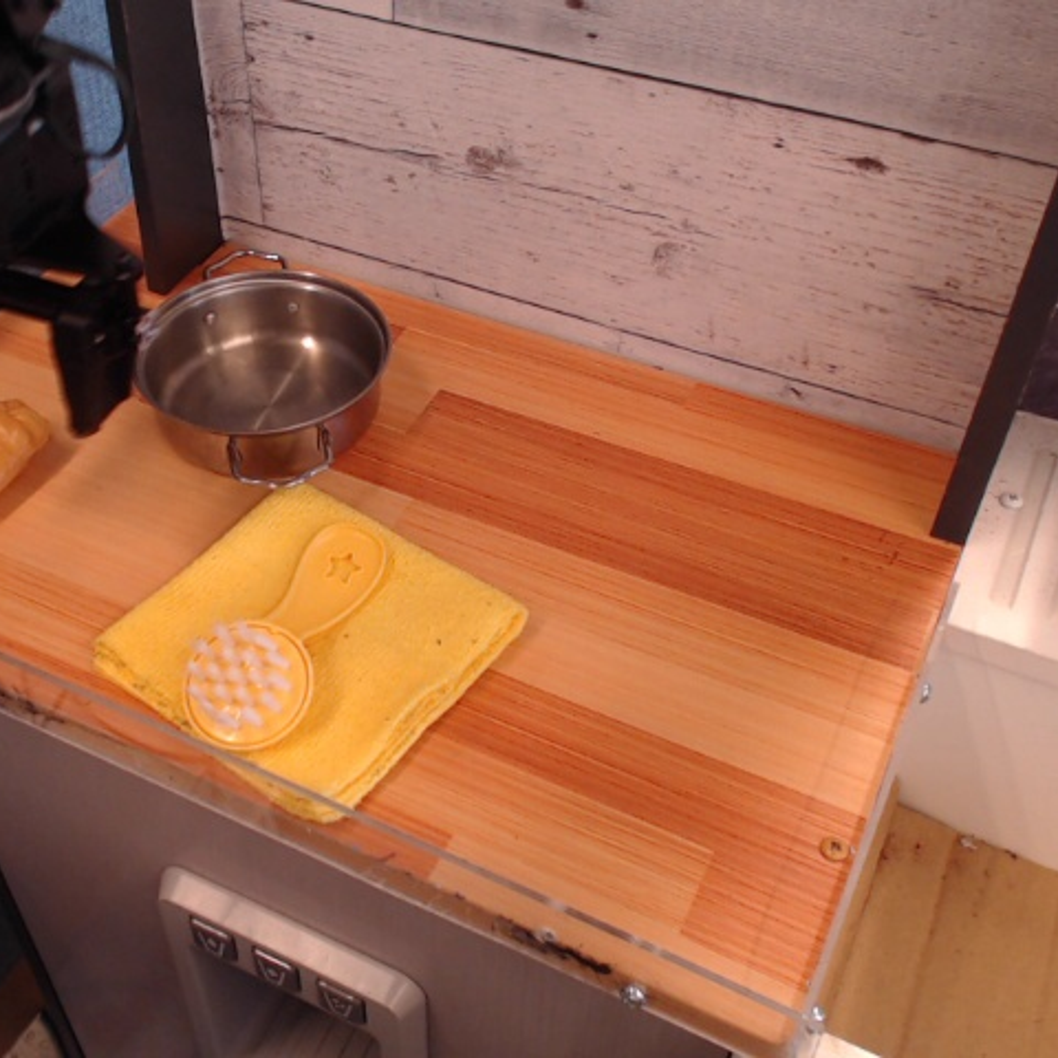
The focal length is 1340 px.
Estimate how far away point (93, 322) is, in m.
0.399
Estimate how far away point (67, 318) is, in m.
0.400
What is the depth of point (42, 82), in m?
0.384
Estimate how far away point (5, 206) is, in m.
0.385
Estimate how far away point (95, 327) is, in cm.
40.1
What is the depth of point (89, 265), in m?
0.392
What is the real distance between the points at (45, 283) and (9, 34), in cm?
7.9
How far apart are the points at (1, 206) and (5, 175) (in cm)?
0.9
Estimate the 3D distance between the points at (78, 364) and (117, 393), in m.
0.034
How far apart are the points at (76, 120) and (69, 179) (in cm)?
1.8
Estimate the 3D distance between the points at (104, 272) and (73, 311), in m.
0.018
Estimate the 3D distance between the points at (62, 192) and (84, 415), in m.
0.069
